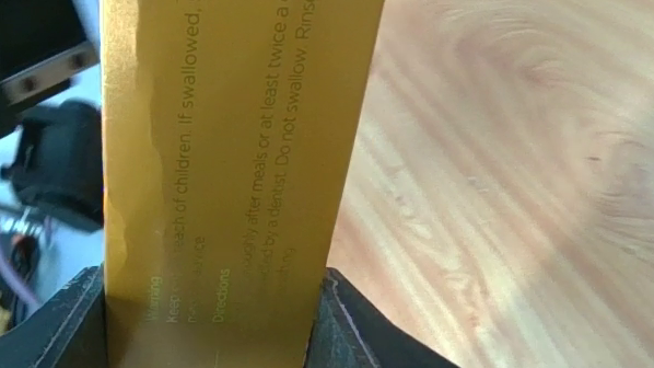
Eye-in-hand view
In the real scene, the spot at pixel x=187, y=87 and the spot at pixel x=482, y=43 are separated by 0.307 m, point to point.
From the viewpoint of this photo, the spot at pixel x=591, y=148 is 0.321 m away.
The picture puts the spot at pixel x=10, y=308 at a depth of 0.859 m.
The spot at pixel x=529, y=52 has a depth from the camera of 0.362 m.
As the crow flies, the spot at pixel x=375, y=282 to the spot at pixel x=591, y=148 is 0.132 m.
